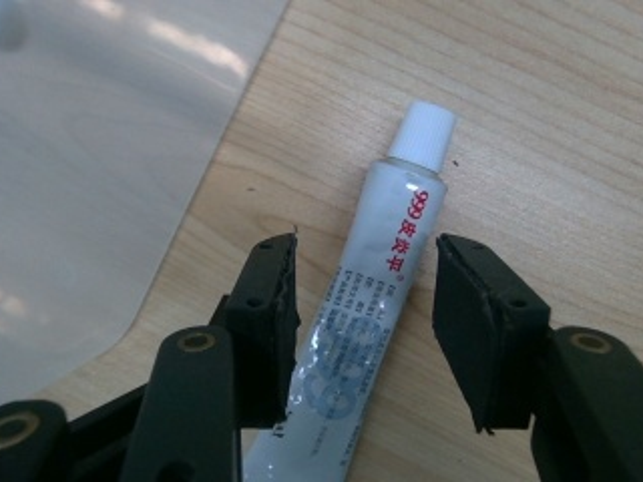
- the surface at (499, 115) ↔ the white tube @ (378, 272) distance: 2.6 inches
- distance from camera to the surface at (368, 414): 5.3 inches
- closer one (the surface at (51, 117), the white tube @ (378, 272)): the white tube @ (378, 272)
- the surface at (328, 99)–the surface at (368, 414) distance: 3.8 inches
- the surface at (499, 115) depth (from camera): 5.0 inches
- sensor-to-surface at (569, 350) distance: 2.5 inches
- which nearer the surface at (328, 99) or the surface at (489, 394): the surface at (489, 394)
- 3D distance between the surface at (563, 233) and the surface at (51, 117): 6.3 inches
